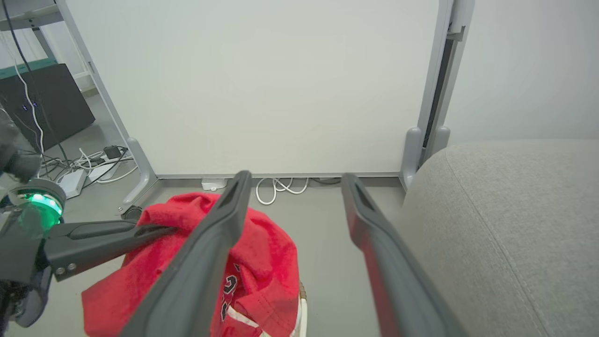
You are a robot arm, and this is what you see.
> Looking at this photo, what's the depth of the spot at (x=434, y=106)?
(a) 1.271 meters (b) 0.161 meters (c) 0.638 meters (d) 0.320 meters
c
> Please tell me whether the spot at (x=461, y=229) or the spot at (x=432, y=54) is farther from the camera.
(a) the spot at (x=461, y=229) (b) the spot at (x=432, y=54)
b
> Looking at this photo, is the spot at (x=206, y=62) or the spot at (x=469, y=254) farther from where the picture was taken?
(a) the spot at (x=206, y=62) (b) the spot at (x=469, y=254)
a
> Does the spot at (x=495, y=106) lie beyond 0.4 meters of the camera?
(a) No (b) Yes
b
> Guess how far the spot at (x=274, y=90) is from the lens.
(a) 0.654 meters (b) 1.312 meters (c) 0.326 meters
a
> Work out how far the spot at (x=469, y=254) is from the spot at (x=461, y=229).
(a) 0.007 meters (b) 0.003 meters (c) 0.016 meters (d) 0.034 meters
d
